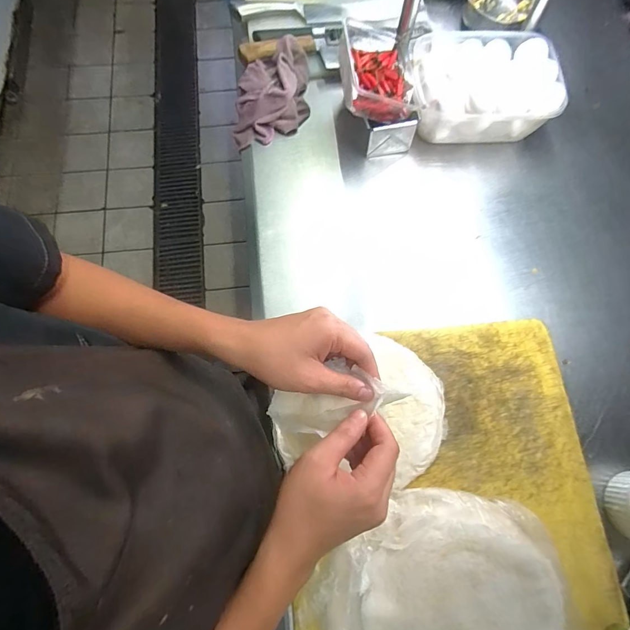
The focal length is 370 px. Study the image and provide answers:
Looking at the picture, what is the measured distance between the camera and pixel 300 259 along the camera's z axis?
59.0 cm

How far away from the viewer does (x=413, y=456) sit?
1.542ft

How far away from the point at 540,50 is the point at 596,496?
694 millimetres

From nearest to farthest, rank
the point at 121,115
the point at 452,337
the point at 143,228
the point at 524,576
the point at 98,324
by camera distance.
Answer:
the point at 98,324 < the point at 524,576 < the point at 452,337 < the point at 143,228 < the point at 121,115

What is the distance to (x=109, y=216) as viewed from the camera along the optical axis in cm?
160.0

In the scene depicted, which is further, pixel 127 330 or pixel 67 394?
pixel 127 330

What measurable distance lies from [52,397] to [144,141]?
1834 mm

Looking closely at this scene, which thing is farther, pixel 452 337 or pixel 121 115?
pixel 121 115

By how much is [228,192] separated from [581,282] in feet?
4.517

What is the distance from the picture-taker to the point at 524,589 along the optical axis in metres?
0.399

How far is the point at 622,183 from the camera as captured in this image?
667 millimetres

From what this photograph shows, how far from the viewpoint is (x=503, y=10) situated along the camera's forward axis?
0.779m

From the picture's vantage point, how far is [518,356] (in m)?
0.534

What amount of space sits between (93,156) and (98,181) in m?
0.145

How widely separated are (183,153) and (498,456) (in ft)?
5.662

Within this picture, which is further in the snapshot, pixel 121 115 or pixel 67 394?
pixel 121 115

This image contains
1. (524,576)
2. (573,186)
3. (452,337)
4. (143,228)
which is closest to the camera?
(524,576)

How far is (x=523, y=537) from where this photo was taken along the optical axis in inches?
16.46

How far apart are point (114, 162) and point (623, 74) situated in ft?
5.799

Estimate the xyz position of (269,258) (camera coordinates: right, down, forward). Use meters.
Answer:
(-0.072, -0.088, 0.594)

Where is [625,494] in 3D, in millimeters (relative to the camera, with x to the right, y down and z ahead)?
(398, 231, 472)

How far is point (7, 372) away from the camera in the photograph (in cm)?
18.7

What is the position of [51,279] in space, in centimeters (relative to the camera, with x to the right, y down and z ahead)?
(-21.6, -2.8, 30.3)
